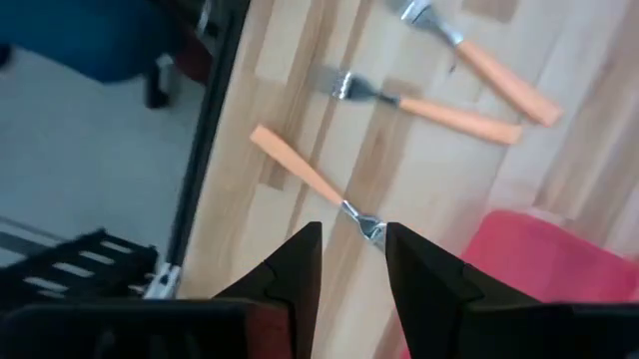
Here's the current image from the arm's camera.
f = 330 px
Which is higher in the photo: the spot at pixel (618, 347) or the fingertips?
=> The fingertips.
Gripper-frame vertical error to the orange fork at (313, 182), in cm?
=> Down by 6 cm.
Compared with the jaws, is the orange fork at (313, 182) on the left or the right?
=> Left.
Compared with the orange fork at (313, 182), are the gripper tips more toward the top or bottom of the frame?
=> Bottom.
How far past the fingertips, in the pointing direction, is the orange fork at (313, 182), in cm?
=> 20 cm.
